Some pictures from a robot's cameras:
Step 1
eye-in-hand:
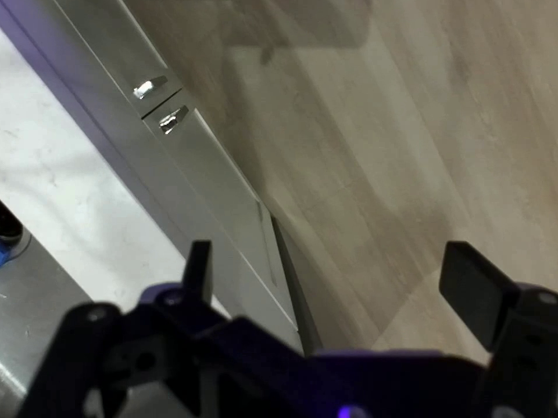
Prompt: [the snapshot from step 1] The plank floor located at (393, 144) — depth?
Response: About 1.33 m

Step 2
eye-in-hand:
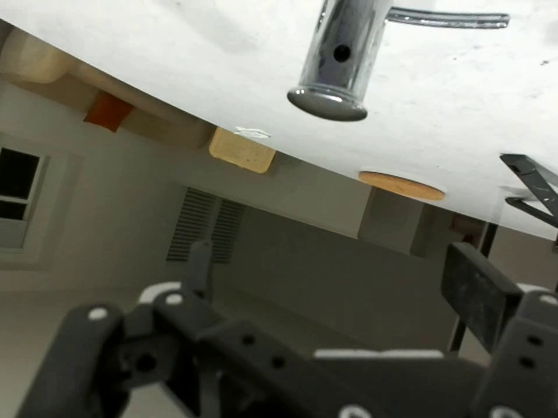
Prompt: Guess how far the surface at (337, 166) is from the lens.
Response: About 1.03 m

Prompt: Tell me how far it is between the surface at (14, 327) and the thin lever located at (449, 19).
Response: About 5.35 m

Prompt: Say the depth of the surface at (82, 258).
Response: About 6.17 m

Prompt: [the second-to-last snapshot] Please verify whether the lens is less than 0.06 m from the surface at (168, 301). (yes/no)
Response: No

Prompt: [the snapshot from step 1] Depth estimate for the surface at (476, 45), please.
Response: About 1.25 m

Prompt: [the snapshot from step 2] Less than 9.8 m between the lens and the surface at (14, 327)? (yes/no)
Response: Yes

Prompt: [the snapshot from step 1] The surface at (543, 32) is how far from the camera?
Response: About 1.25 m

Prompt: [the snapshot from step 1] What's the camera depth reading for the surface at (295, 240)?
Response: About 1.43 m

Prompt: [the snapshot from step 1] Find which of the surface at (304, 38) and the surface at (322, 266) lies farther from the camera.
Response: The surface at (322, 266)

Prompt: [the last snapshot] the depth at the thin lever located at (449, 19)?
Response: About 0.25 m

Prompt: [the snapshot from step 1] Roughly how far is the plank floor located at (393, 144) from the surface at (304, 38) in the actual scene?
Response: About 0.42 m

